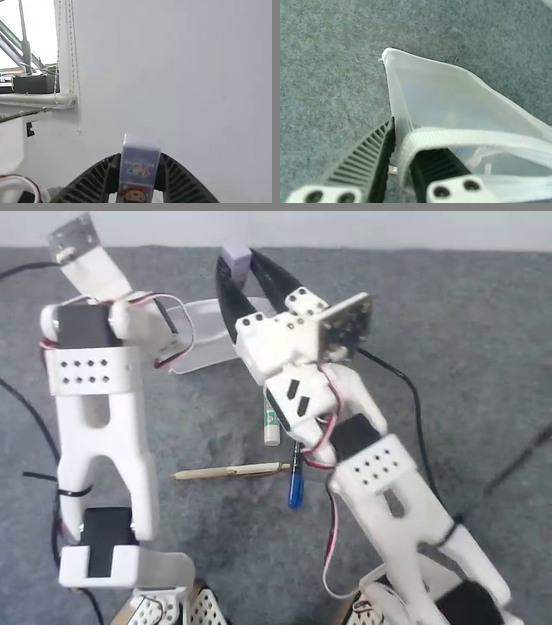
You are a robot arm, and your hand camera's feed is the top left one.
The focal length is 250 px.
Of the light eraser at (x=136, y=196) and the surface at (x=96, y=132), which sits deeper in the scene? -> the surface at (x=96, y=132)
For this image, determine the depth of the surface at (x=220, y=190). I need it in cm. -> 41.7 cm
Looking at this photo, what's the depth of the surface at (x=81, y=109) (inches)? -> 22.6 in
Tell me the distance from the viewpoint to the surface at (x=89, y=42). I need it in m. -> 0.539 m
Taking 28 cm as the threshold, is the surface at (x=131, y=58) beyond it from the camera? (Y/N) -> Y
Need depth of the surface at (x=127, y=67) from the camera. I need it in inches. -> 19.1 in
